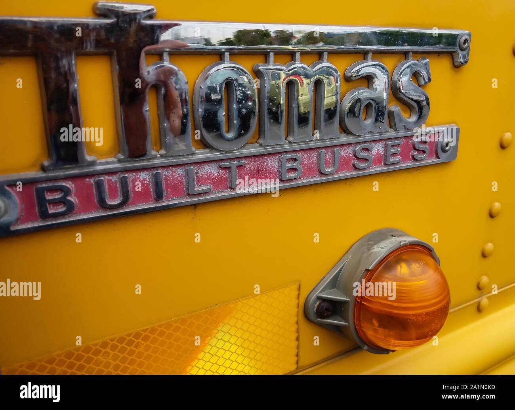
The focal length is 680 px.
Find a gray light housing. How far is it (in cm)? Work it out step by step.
Pixel: (354, 274)
Opposite edges: (322, 325), (393, 229)
Apparent span = √((393 - 322)² + (325 - 229)²) = 119 px
True span ≈ 6.6 cm
Distance = focal length × true span / apparent span = 680 × 6.6 / 119 = 37.7 cm
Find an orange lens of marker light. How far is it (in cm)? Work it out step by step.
Pixel: (403, 300)
Opposite edges: (375, 346), (430, 253)
Apparent span = √((430 - 375)² + (346 - 253)²) = 108 px
True span ≈ 5.9 cm
Distance = focal length × true span / apparent span = 680 × 5.9 / 108 = 37.1 cm
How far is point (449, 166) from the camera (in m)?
0.42
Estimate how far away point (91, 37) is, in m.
0.30
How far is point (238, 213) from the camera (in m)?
0.34
